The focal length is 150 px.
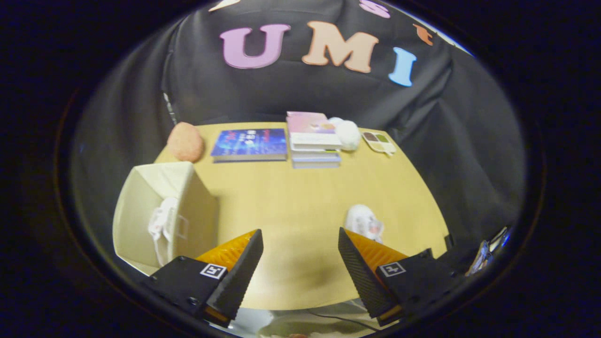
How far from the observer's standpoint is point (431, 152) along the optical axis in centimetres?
76.2

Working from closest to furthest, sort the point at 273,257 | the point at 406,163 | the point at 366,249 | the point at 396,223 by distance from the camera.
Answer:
the point at 366,249
the point at 273,257
the point at 396,223
the point at 406,163

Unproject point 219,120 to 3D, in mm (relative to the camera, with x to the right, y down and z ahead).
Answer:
(-479, -348, 719)

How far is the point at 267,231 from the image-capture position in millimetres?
346

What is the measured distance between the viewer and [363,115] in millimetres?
783

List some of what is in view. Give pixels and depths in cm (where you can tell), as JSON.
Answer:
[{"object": "small divided tray", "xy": [379, 142], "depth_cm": 67.3}, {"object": "cream fabric storage box", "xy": [141, 197]}, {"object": "wooden table", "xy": [300, 197], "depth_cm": 43.4}, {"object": "blue book", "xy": [250, 144], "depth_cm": 50.3}, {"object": "pink round cushion", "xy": [185, 141], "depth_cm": 41.7}]

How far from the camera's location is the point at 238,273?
72 mm

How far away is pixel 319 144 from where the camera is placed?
1.534 ft

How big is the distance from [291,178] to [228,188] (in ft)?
0.656

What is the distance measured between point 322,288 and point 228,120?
3.031 feet

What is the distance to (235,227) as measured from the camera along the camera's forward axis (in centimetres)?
33.8

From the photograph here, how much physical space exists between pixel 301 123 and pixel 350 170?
0.878 ft

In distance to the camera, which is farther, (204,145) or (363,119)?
(363,119)

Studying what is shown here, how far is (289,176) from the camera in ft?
1.591

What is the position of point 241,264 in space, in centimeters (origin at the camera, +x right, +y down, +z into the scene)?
(-4.3, 6.9, 8.0)

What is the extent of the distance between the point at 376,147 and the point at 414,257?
66.1 centimetres

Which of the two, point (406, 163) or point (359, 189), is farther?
point (406, 163)

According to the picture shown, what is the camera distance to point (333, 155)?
51.7 cm
